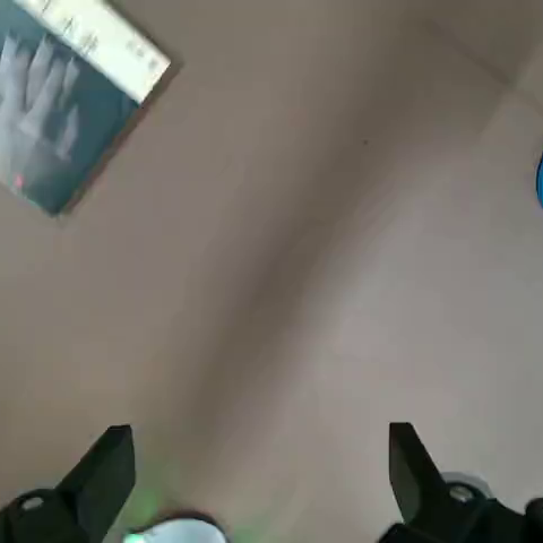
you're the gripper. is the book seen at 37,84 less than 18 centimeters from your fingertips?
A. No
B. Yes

A

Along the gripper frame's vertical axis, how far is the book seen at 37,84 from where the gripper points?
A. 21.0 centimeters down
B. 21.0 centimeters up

B

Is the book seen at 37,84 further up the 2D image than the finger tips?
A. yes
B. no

A

